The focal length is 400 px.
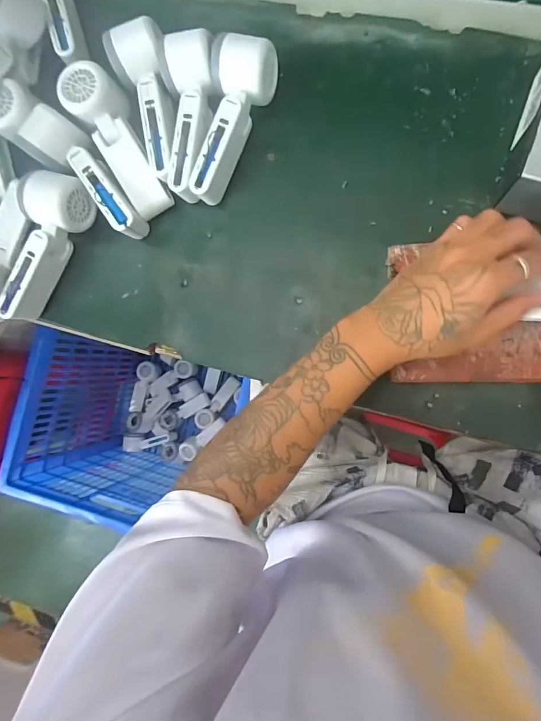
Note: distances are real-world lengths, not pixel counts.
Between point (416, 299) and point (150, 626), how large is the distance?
0.281 metres

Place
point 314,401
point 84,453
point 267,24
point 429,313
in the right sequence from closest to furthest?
point 429,313 < point 314,401 < point 267,24 < point 84,453

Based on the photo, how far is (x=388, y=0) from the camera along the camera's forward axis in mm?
397

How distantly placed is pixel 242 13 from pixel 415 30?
191 mm

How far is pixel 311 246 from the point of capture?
426 mm

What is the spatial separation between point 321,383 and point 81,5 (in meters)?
0.533

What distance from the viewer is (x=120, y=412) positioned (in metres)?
1.240

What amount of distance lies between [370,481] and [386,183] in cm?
37.9

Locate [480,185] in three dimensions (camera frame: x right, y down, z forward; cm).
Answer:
(21.8, -18.2, 38.1)

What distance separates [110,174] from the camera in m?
0.446

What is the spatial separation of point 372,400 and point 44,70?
54.1 centimetres

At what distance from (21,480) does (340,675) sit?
882 millimetres

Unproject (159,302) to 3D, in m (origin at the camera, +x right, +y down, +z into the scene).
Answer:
(-0.122, -0.067, 0.470)

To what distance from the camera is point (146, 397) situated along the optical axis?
1.249 meters

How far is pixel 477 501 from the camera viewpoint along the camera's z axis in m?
0.507

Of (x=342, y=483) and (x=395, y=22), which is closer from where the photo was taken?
(x=395, y=22)

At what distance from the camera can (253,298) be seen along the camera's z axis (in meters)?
0.445

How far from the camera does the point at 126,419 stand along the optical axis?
1.251 meters

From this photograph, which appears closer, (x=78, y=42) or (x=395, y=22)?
(x=395, y=22)

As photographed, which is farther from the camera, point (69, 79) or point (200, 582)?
point (69, 79)

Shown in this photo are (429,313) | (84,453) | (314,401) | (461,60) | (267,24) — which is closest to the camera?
(429,313)

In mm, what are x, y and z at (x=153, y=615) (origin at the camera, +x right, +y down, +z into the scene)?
(-71, 160, 269)

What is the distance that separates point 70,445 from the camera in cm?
108.7
